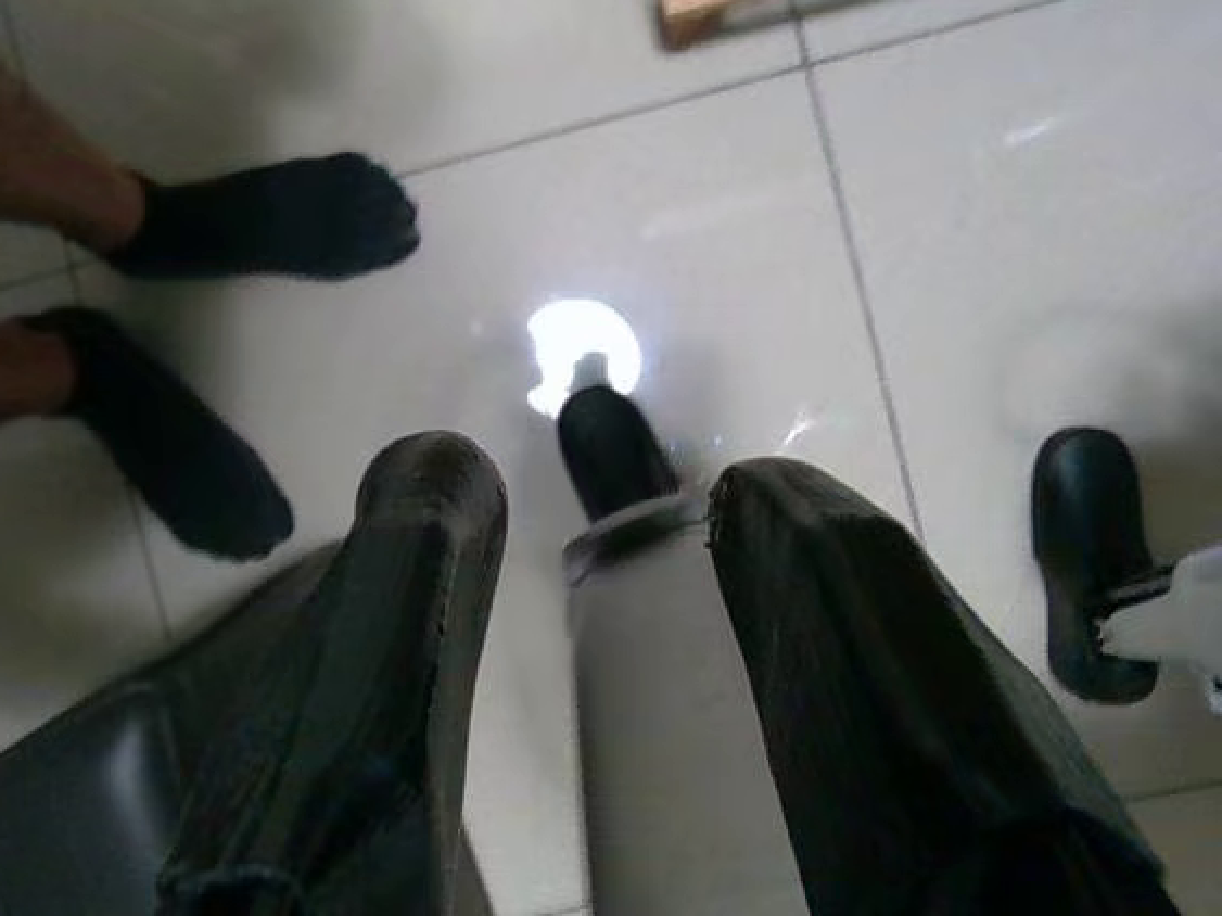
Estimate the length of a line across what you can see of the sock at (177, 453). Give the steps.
Physical span ≈ 23.3 cm
Opposite edges: (49, 313), (267, 551)
Span in the image = √((267 − 49)² + (551 − 313)²) = 323 px
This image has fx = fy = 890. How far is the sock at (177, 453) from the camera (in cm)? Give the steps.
Distance = focal length × physical span / span in the image = 890 × 23.3 / 323 = 64.2 cm
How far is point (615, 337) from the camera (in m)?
0.656
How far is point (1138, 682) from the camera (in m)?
0.612
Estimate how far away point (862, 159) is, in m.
0.631
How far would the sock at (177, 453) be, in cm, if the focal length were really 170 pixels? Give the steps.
Distance = focal length × physical span / span in the image = 170 × 23.3 / 323 = 12.3 cm
